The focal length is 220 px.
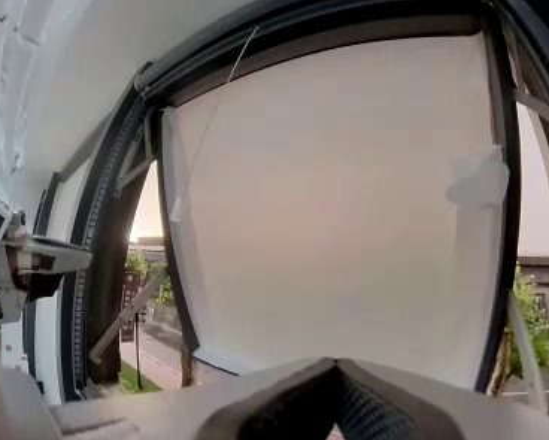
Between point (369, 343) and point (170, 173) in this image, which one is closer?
point (369, 343)

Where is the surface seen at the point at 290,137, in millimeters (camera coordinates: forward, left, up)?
(460, -28, 169)

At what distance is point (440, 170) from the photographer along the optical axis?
305mm

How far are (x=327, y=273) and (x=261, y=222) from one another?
0.18 m

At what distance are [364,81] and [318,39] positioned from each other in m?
0.13

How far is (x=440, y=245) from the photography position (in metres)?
0.31

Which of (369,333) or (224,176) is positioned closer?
(369,333)

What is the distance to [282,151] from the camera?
1.545 feet

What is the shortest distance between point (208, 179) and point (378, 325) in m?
0.53

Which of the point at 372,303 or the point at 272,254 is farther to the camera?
the point at 272,254

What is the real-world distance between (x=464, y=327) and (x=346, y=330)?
23.8cm

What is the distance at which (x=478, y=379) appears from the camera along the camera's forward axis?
0.788 feet

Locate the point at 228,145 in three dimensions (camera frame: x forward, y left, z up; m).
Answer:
(0.550, 0.112, 0.178)

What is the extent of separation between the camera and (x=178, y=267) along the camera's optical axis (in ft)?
2.21

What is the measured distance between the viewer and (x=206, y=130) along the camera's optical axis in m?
0.59

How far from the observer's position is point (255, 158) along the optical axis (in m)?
0.51

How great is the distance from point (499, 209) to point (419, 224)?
0.14 meters

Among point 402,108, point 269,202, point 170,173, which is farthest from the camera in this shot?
point 170,173

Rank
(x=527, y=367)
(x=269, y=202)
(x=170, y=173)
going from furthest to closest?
(x=170, y=173), (x=269, y=202), (x=527, y=367)

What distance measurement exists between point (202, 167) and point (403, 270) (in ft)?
1.77

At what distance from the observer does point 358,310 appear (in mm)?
401

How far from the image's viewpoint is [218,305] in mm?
619

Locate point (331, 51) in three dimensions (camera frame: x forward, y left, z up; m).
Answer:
(0.404, -0.097, 0.350)
